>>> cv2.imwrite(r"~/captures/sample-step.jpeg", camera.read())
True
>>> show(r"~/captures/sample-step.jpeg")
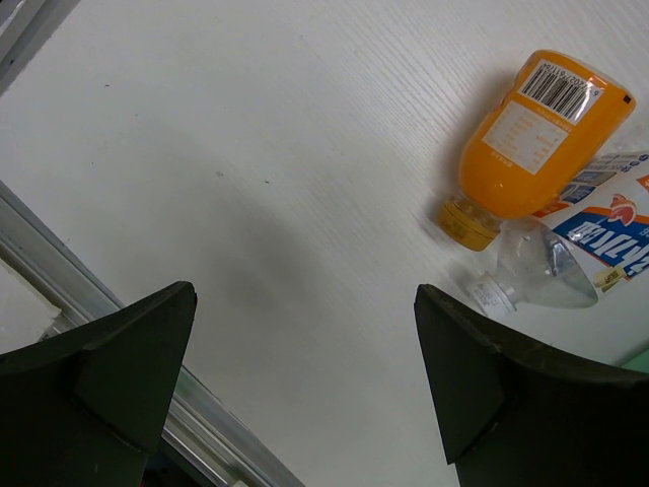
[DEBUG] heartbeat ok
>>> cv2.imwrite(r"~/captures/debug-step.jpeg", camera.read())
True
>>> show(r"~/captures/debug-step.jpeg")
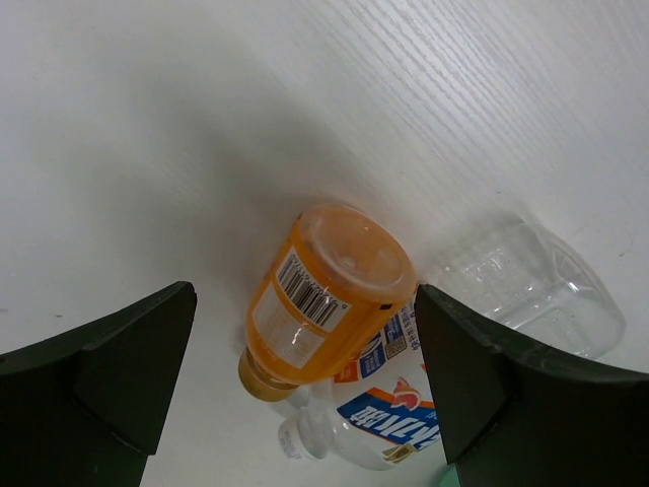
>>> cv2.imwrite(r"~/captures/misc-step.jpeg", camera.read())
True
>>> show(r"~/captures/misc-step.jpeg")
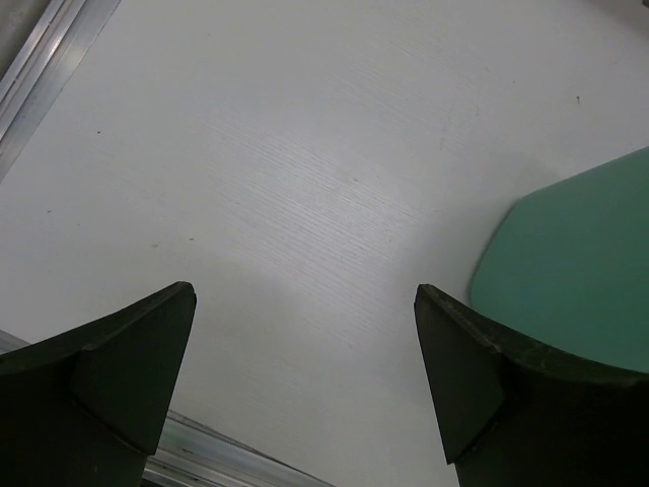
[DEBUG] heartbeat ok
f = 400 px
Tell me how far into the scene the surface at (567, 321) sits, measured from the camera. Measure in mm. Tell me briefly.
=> Estimated at 282mm.
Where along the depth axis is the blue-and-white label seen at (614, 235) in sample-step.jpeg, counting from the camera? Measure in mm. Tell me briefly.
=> Close to 225mm.
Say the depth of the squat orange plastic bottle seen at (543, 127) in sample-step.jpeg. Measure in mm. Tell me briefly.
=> Roughly 213mm from the viewpoint.
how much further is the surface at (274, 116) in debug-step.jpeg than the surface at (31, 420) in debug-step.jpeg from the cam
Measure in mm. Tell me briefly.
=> by 138mm
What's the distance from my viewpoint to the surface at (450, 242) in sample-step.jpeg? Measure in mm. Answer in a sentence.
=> It's 295mm away.
